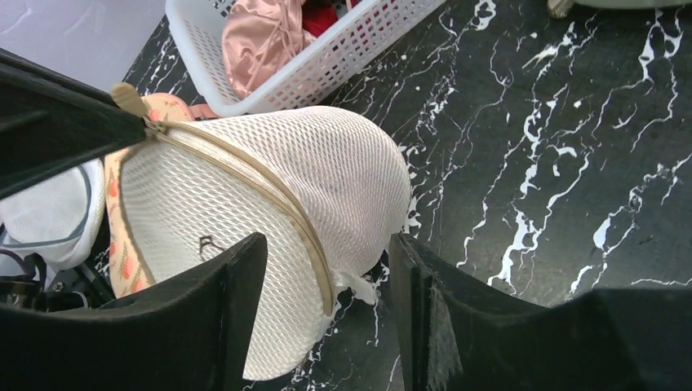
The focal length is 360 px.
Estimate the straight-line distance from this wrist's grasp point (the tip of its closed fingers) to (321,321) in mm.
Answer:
66

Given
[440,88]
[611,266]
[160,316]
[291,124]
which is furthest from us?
[440,88]

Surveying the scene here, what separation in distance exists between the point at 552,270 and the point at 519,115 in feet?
0.486

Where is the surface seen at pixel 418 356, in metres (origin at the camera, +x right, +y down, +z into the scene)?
(0.020, 0.045, 0.100)

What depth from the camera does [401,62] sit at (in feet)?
1.349

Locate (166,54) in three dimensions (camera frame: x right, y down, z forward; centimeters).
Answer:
(-31.3, -25.2, 60.8)

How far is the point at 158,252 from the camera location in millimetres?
214

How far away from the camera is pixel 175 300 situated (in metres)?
0.075

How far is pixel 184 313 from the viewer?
71 mm

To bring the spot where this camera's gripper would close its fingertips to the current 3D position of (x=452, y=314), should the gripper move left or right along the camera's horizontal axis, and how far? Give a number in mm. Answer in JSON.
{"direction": "right", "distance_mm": 29}

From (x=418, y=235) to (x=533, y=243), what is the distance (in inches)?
3.94

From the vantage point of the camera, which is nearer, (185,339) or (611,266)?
(185,339)

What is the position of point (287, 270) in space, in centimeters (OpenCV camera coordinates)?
(-3.0, 3.7, 18.2)

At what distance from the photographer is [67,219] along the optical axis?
51.0 centimetres

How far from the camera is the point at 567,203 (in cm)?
30.1

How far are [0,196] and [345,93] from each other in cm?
34.9

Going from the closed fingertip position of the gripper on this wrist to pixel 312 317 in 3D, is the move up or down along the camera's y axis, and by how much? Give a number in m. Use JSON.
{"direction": "down", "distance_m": 0.047}

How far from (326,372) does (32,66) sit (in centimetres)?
31.6

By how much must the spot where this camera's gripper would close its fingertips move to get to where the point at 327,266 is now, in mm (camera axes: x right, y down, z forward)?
(-1, 17, 31)

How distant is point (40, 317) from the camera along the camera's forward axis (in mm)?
40

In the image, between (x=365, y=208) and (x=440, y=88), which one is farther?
(x=440, y=88)

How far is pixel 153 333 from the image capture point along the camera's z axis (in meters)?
0.058

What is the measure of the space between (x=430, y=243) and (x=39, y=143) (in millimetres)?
290

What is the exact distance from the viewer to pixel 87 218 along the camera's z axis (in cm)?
48.9

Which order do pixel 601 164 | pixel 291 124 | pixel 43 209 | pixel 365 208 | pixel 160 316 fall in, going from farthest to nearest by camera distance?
pixel 43 209, pixel 601 164, pixel 365 208, pixel 291 124, pixel 160 316

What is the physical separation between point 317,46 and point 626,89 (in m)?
0.277

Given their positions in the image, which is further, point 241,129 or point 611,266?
point 611,266
